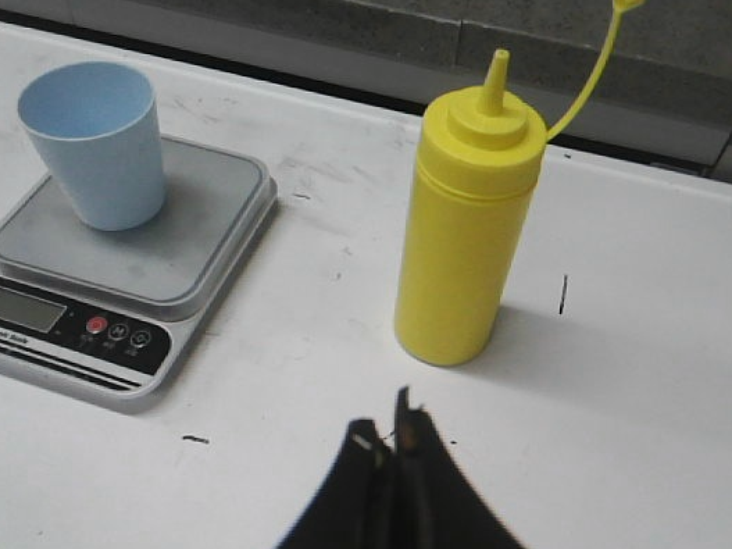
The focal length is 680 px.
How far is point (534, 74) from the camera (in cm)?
54.4
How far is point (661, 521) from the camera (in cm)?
37.6
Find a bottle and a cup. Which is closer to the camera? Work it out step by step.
Bottle: pixel (484, 138), depth: about 31.4 cm
Cup: pixel (88, 116), depth: about 42.5 cm
Comparison: 31.4 < 42.5
Closer to the camera: bottle
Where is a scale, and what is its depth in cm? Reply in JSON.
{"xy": [79, 310], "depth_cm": 41.7}
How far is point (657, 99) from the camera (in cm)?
53.0
